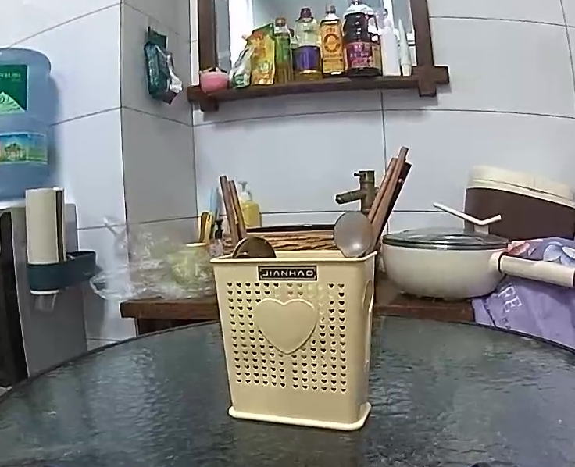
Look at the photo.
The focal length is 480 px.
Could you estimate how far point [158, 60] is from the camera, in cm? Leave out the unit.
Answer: 122.5
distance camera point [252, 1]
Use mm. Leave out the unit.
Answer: 1455
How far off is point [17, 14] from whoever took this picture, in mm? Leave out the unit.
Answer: 1211
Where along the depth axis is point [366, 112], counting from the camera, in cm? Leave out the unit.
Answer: 138.4
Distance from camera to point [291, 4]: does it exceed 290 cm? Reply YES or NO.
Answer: NO.
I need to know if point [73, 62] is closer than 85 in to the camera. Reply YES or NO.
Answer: YES.
